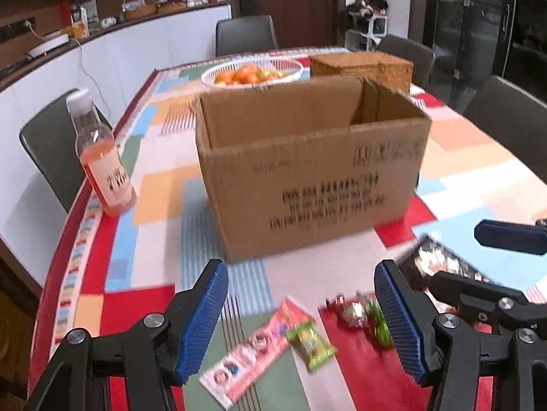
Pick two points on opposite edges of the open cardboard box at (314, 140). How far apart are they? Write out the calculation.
True span: about 20.5 cm
Edges: (304, 80), (332, 241)
Span in the image = sqrt((332 - 304)^2 + (241 - 80)^2) = 163 px
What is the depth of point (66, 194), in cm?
60.2
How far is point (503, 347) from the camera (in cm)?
5.8
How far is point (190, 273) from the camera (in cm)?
30.5
